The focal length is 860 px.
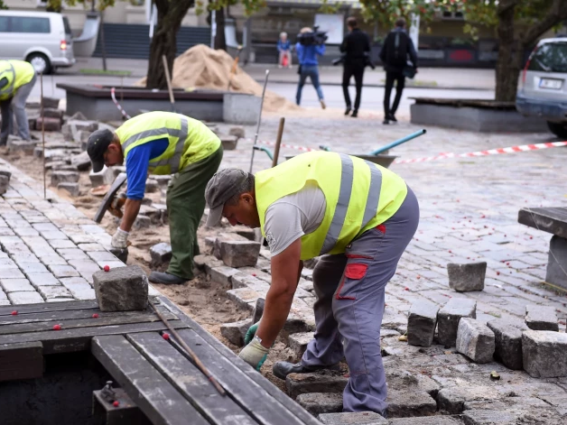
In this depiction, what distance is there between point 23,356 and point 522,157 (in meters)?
10.6

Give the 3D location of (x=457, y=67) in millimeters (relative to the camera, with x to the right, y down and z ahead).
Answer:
(8474, -7088, 41835)

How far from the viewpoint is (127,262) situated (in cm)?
708

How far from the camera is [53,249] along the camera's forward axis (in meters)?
6.71

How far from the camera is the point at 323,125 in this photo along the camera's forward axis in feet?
53.7

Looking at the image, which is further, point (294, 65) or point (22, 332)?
point (294, 65)

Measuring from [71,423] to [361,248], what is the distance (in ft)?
5.73

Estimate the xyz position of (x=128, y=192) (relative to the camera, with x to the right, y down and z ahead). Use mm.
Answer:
(-1119, -143, 6200)

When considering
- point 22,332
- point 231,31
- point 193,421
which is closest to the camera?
point 193,421

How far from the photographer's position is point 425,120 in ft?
57.0

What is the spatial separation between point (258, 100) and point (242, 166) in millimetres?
5465

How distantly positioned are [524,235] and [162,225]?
3.46 m

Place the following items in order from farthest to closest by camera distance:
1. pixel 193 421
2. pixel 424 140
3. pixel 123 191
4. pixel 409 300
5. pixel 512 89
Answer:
pixel 512 89 → pixel 424 140 → pixel 123 191 → pixel 409 300 → pixel 193 421

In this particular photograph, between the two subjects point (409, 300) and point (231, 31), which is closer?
point (409, 300)

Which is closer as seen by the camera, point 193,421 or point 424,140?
point 193,421

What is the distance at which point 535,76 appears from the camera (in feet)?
49.5

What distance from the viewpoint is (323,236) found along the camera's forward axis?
13.2 feet

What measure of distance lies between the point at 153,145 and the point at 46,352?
7.73ft

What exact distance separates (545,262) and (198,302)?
3.05 meters

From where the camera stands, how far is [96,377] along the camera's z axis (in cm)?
445

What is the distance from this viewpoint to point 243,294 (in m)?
5.93

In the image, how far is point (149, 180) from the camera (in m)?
9.67

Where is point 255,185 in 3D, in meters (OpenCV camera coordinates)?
(-0.13, -0.13, 3.98)
